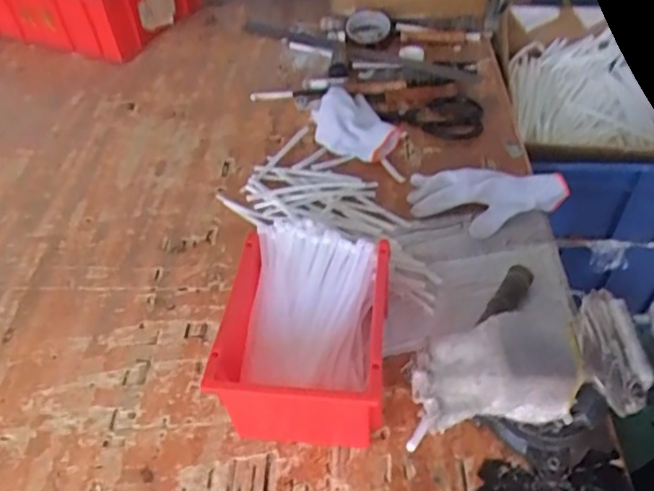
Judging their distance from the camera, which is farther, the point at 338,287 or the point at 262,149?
the point at 262,149

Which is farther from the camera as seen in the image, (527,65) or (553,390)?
(527,65)

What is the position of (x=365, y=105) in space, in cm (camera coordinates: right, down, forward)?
(6.3, -23.1, 93.2)

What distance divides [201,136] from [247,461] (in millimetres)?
617

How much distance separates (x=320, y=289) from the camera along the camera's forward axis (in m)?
0.593

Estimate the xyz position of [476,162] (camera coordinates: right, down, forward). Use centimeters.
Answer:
(22.8, -12.6, 86.3)

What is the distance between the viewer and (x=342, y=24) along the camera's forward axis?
115.4 cm

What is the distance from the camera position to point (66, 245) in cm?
79.2

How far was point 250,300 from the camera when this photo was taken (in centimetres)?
57.3

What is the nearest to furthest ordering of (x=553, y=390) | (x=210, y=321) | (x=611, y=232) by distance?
1. (x=553, y=390)
2. (x=210, y=321)
3. (x=611, y=232)

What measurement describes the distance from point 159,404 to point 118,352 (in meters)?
0.094

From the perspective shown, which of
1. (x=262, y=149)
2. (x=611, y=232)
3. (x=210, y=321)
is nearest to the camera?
(x=210, y=321)

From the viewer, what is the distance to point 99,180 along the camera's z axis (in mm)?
919

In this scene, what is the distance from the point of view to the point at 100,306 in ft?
2.327

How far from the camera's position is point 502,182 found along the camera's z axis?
0.775 meters

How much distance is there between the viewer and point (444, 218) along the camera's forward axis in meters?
0.773

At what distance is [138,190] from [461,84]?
58.6cm

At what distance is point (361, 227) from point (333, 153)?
17.4 cm

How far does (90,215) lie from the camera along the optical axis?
2.748 ft

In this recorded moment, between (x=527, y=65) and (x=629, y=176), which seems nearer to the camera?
(x=629, y=176)

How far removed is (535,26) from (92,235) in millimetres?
999

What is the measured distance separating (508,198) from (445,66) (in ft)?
1.324

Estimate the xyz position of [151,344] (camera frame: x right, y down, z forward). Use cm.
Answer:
(-20.3, 11.5, 65.8)
